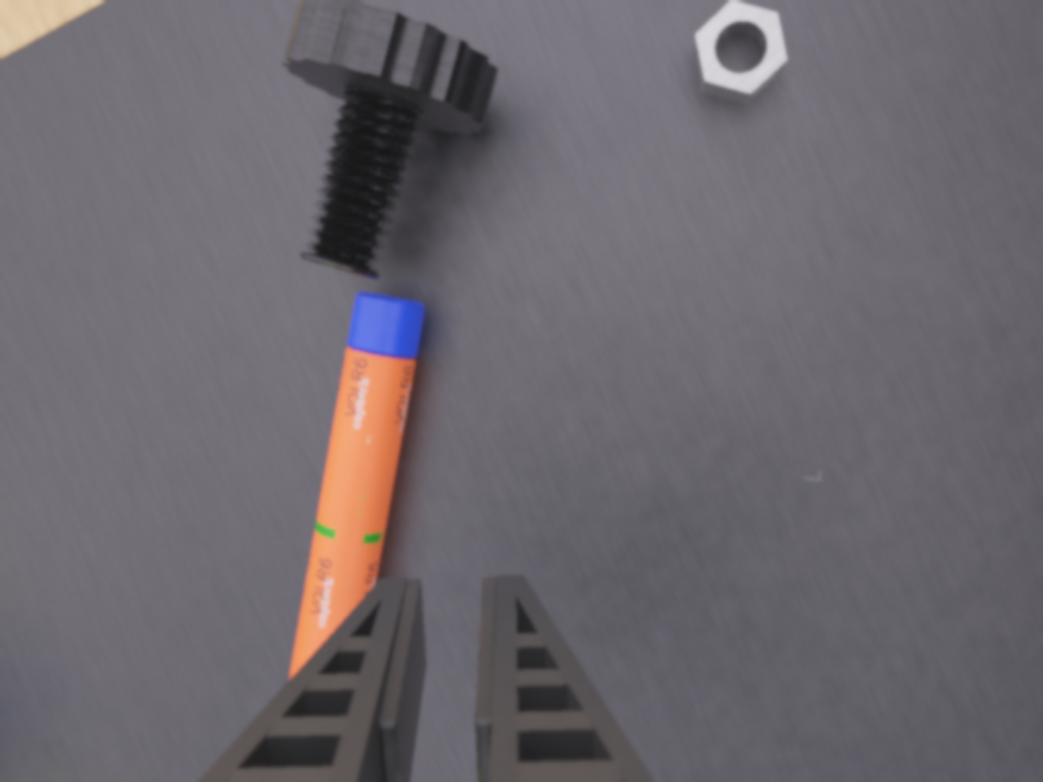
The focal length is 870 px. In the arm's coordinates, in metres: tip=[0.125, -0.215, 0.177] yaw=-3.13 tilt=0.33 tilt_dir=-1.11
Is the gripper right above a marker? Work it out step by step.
Marker: at (359, 465)
Going straight down, the gripper lands at: (535, 499)
Offset right in the picture ≈ -0.042 m
Offset up in the picture ≈ 0.011 m
Picture right, in the arm's axes = (cos(yaw), sin(yaw)) = (cos(-3.13), sin(-3.13)) = (-1.000, -0.012)
Picture up, in the arm's axes = (-sin(yaw), cos(yaw)) = (0.012, -1.000)
Move = offset right · picture right + offset up · picture up = -0.042 · (-1.000, -0.012) + 0.011 · (0.012, -1.000) = (0.042, -0.010) m
Goal = tip + move = (0.125, -0.215) + (0.042, -0.010) = (0.167, -0.225) m
Length of the move = √(0.042² + (-0.010)²) = 0.043 m
Lined up (within 0.02 m)? 0.043 ≥ 0.02, so no
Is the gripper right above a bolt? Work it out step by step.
Bolt: at (378, 111)
Going straight down, the gripper lands at: (535, 499)
Offset right in the picture ≈ -0.030 m
Offset up in the picture ≈ 0.094 m
Picture right, in the arm's axes = (cos(yaw), sin(yaw)) = (cos(-3.13), sin(-3.13)) = (-1.000, -0.012)
Picture up, in the arm's axes = (-sin(yaw), cos(yaw)) = (0.012, -1.000)
Move = offset right · picture right + offset up · picture up = -0.030 · (-1.000, -0.012) + 0.094 · (0.012, -1.000) = (0.031, -0.094) m
Goal = tip + move = (0.125, -0.215) + (0.031, -0.094) = (0.156, -0.309) m
Length of the move = √(0.031² + (-0.094)²) = 0.099 m
Lined up (within 0.02 m)? 0.099 ≥ 0.02, so no
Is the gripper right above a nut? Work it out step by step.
Nut: at (752, 28)
Going straight down, the gripper lands at: (535, 499)
Offset right in the picture ≈ 0.055 m
Offset up in the picture ≈ 0.115 m
Picture right, in the arm's axes = (cos(yaw), sin(yaw)) = (cos(-3.13), sin(-3.13)) = (-1.000, -0.012)
Picture up, in the arm's axes = (-sin(yaw), cos(yaw)) = (0.012, -1.000)
Move = offset right · picture right + offset up · picture up = 0.055 · (-1.000, -0.012) + 0.115 · (0.012, -1.000) = (-0.054, -0.116) m
Goal = tip + move = (0.125, -0.215) + (-0.054, -0.116) = (0.071, -0.331) m
Length of the move = √((-0.054)² + (-0.116)²) = 0.128 m
Lined up (within 0.02 m)? 0.128 ≥ 0.02, so no
